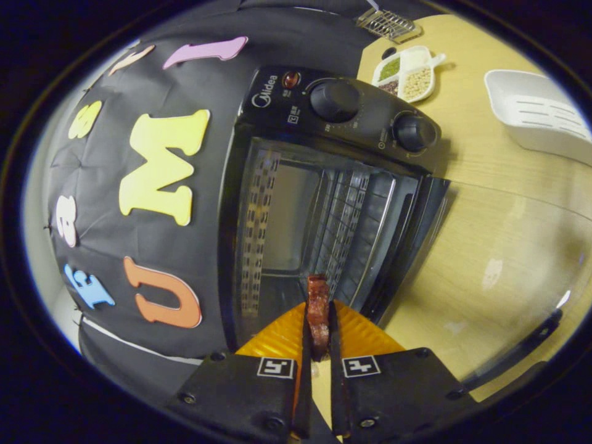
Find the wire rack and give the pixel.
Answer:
(346, 216)

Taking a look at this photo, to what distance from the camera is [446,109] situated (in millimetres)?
153

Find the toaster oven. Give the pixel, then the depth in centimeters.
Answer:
(340,117), 11.5 centimeters

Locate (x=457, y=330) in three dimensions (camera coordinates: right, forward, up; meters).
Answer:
(0.155, 0.116, -0.126)

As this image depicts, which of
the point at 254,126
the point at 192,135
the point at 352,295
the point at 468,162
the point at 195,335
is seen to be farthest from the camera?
the point at 195,335

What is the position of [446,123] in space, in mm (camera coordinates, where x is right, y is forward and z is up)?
(178, 159, 142)

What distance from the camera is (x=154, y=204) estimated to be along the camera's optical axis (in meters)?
0.493

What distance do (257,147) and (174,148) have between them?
51.7 centimetres

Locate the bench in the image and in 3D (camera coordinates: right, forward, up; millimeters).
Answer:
(469, 160), at (178, 137, 77)

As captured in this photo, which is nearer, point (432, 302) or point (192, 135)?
point (432, 302)

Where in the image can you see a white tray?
(543, 117)

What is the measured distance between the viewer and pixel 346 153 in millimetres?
132

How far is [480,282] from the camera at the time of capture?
0.111m

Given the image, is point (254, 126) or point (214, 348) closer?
point (254, 126)

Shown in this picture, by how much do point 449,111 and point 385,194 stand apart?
0.163m

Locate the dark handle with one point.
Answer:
[515,353]

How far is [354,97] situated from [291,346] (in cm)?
18.0

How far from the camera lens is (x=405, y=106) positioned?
0.123 metres

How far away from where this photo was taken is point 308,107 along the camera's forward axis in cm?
11.1

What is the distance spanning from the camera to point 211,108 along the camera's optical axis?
0.447 metres

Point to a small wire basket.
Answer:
(386, 24)

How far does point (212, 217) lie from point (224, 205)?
0.444 m

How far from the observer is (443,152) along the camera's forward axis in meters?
0.171
